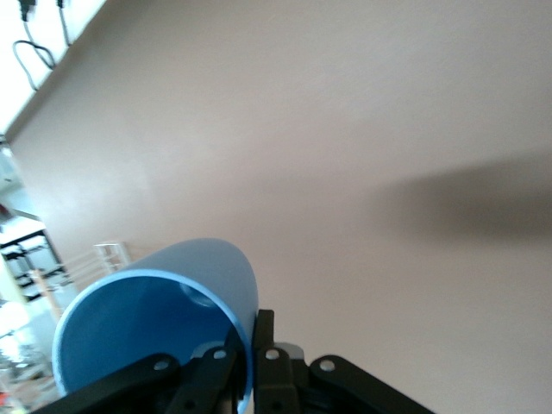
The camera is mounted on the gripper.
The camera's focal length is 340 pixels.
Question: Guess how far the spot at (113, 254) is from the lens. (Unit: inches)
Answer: 35.0

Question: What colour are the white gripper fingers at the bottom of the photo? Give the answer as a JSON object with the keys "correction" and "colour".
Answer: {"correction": "The gripper fingers are not white", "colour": "black"}

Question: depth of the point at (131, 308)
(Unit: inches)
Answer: 6.9

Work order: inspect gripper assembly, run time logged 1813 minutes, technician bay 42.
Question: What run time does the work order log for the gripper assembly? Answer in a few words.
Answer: 1813 minutes

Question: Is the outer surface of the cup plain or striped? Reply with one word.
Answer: Plain

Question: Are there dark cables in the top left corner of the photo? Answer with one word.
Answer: Yes

